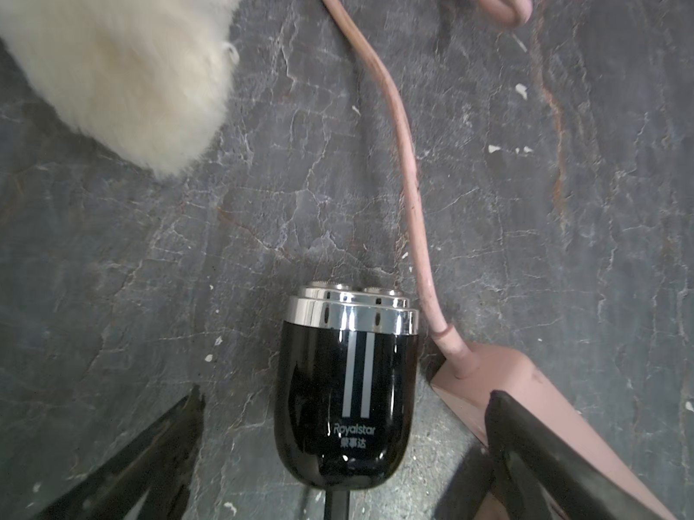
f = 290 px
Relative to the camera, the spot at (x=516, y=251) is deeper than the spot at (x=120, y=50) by 9 centimetres.
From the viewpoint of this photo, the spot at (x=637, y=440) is 17 centimetres away.
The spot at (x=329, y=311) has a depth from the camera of 10 centimetres.
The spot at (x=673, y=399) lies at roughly 18 centimetres from the camera.
